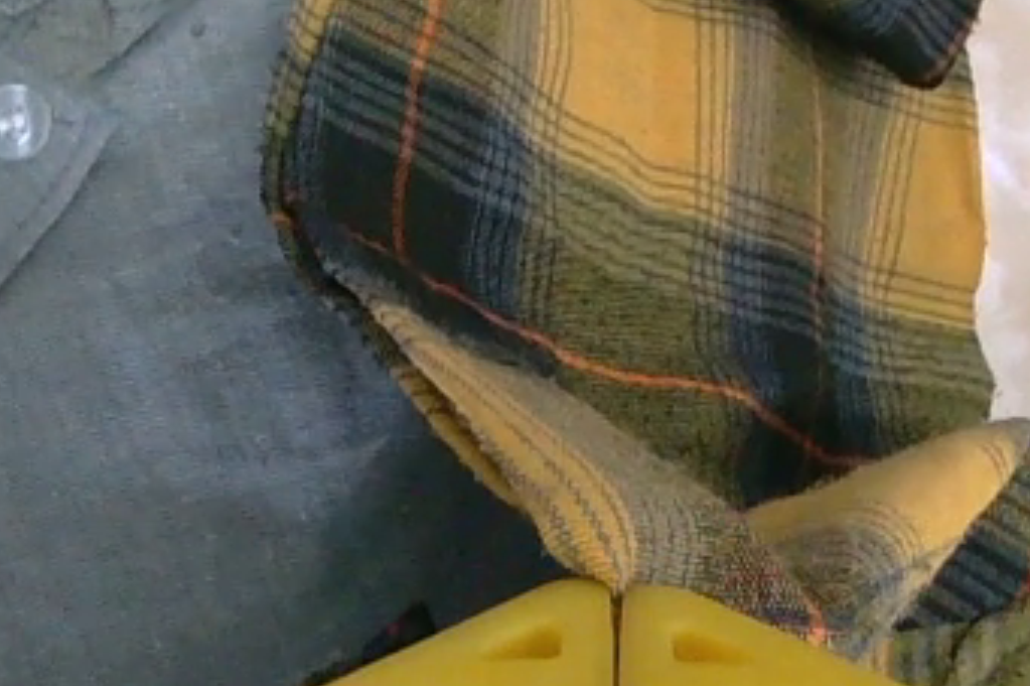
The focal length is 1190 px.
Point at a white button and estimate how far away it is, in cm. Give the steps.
Location: (13, 116)
Endpoints: (12, 86), (12, 161)
Apparent size = 161 − 86 = 75 px
Real size ≈ 1.2 cm
Depth = focal length × real size / apparent size = 1190 × 1.2 / 75 = 19.0 cm
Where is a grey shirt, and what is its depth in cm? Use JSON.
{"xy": [34, 485], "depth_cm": 17.3}
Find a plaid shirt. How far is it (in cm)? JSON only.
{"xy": [623, 116], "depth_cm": 22.5}
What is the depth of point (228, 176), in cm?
19.2
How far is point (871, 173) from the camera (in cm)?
26.3
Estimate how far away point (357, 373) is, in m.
0.195
